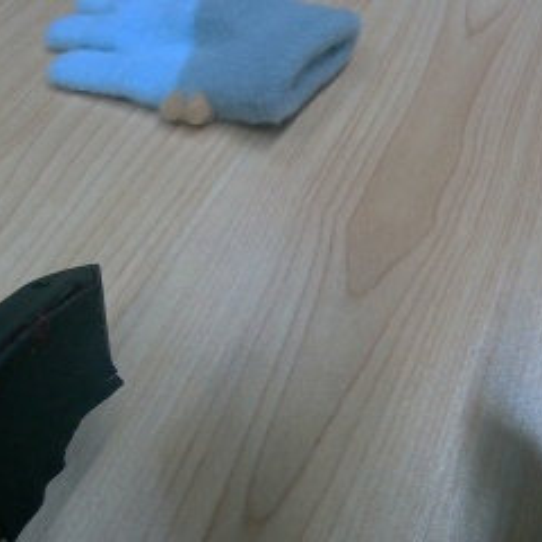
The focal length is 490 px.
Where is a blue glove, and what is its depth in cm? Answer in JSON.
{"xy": [211, 57], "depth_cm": 16.9}
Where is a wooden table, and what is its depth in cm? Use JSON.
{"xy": [448, 170], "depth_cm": 15.1}
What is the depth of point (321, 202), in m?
0.15
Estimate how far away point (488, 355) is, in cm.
11.6
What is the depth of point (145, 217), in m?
0.15
